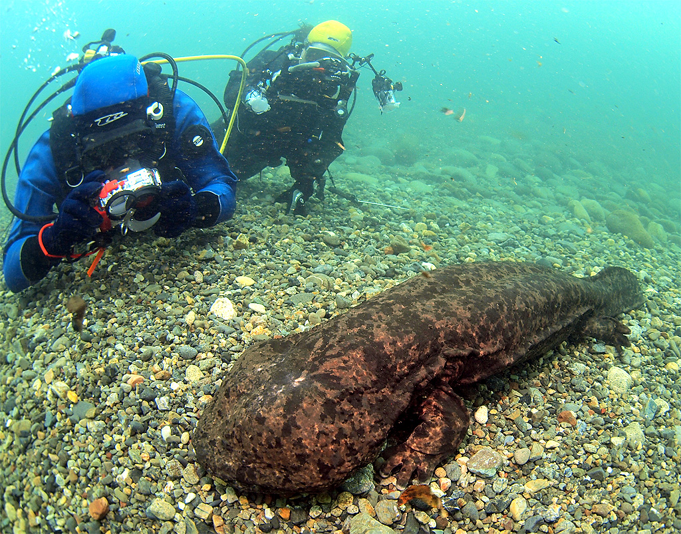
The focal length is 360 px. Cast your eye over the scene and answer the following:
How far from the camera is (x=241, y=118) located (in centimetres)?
708

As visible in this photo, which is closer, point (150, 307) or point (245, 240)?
point (150, 307)

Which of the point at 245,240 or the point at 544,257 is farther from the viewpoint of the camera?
the point at 544,257

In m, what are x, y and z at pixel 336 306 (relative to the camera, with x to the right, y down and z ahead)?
(-0.04, 0.40, 3.71)

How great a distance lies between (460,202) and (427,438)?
912cm

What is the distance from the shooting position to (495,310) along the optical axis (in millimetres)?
2791

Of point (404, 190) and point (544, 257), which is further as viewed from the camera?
point (404, 190)

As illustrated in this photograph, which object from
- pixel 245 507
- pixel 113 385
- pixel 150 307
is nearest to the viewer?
pixel 245 507

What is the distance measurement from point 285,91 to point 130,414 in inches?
232

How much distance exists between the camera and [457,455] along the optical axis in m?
2.52

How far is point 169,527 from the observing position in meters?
2.08

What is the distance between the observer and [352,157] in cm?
1599

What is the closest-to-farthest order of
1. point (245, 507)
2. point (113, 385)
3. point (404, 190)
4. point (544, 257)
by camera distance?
point (245, 507) < point (113, 385) < point (544, 257) < point (404, 190)

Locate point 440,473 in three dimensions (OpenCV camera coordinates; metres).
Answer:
(0.67, 1.37, 2.40)

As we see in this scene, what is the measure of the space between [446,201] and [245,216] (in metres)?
6.53

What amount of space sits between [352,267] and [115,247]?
2718 millimetres

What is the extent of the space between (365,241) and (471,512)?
3.91m

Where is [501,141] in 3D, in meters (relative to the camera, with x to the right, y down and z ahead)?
(10.13, -7.86, 22.62)

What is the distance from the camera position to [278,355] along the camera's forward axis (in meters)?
2.47

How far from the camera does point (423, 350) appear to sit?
241 cm

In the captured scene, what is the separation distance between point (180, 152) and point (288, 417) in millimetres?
3716

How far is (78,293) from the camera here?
11.9 ft

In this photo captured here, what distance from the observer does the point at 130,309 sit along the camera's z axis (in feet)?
11.3
